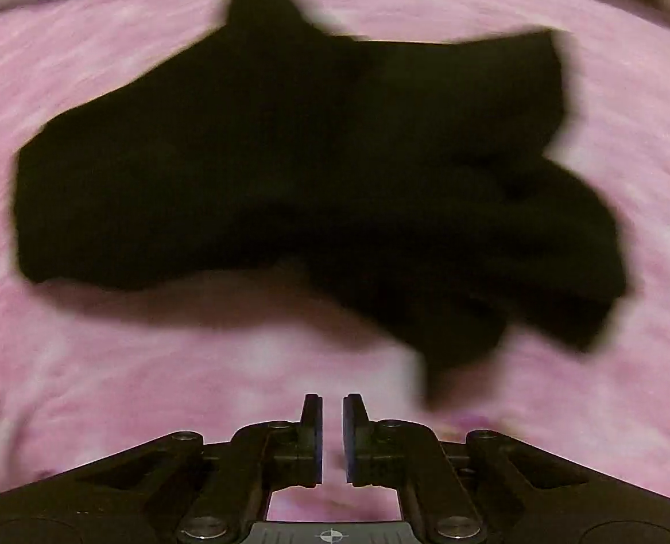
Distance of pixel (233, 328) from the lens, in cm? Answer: 27.7 cm
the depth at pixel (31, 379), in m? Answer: 0.266 m
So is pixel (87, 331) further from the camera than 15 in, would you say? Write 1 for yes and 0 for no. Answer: 0
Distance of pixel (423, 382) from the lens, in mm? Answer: 251 mm
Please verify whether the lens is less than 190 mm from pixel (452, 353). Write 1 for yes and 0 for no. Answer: 0
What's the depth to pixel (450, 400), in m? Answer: 0.246 m
